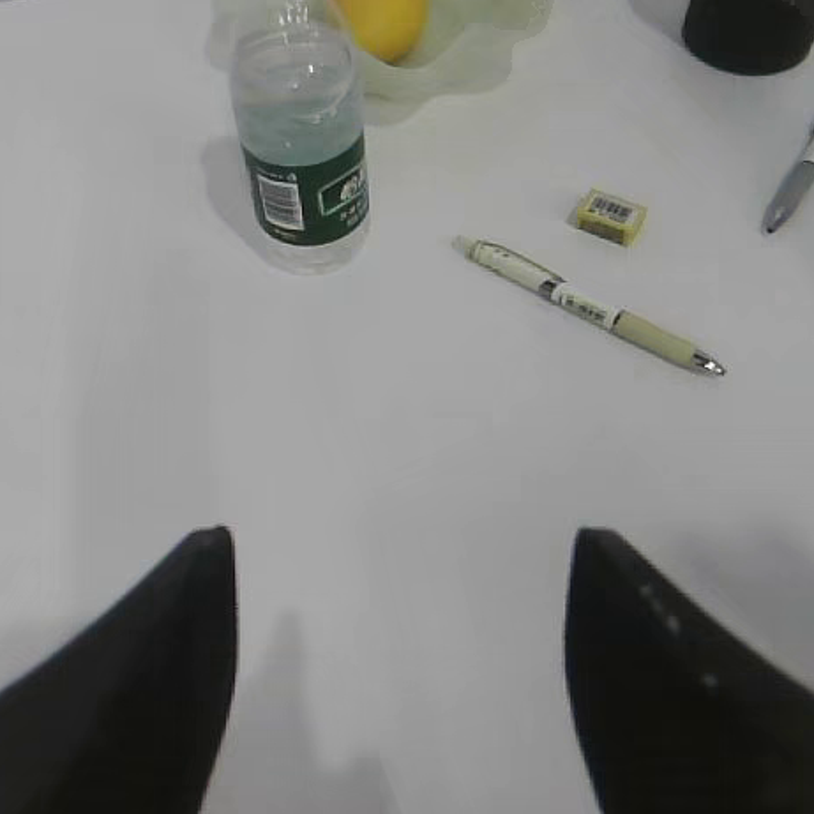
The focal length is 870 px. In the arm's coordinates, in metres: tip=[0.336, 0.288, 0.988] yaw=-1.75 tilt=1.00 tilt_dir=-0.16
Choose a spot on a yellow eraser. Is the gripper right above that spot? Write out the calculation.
Yellow eraser: at (604, 214)
Spot straight below the gripper: below the picture
Gap right in the picture ≈ 0.107 m
Gap up in the picture ≈ 0.288 m
Picture right, in the arm's axes = (cos(yaw), sin(yaw)) = (cos(-1.75), sin(-1.75)) = (-0.178, -0.984)
Picture up, in the arm's axes = (-sin(yaw), cos(yaw)) = (0.984, -0.178)
Move = gap right * picture right + gap up * picture up = 0.107 * (-0.178, -0.984) + 0.288 * (0.984, -0.178) = (0.264, -0.157) m
Target = tip + move = (0.336, 0.288) + (0.264, -0.157) = (0.600, 0.131) m
Distance to move = sqrt(0.264^2 + (-0.157)^2) = 0.307 m
Lined up (within 0.02 m)? 0.307 >= 0.02, so no
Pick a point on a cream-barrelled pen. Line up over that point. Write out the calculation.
Cream-barrelled pen: at (491, 256)
Spot straight below the gripper: below the picture
Gap right in the picture ≈ 0.048 m
Gap up in the picture ≈ 0.265 m
Picture right, in the arm's axes = (cos(yaw), sin(yaw)) = (cos(-1.75), sin(-1.75)) = (-0.178, -0.984)
Picture up, in the arm's axes = (-sin(yaw), cos(yaw)) = (0.984, -0.178)
Move = gap right * picture right + gap up * picture up = 0.048 * (-0.178, -0.984) + 0.265 * (0.984, -0.178) = (0.252, -0.094) m
Target = tip + move = (0.336, 0.288) + (0.252, -0.094) = (0.588, 0.194) m
Distance to move = sqrt(0.252^2 + (-0.094)^2) = 0.269 m
Lined up before the move (within 0.02 m)? 0.269 >= 0.02, so no
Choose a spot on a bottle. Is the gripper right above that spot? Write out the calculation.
Bottle: at (295, 80)
Spot straight below the gripper: below the picture
Gap right in the picture ≈ -0.043 m
Gap up in the picture ≈ 0.267 m
Picture right, in the arm's axes = (cos(yaw), sin(yaw)) = (cos(-1.75), sin(-1.75)) = (-0.178, -0.984)
Picture up, in the arm's axes = (-sin(yaw), cos(yaw)) = (0.984, -0.178)
Move = gap right * picture right + gap up * picture up = -0.043 * (-0.178, -0.984) + 0.267 * (0.984, -0.178) = (0.270, -0.005) m
Target = tip + move = (0.336, 0.288) + (0.270, -0.005) = (0.606, 0.283) m
Distance to move = sqrt(0.270^2 + (-0.005)^2) = 0.270 m
Lined up (within 0.02 m)? 0.270 >= 0.02, so no
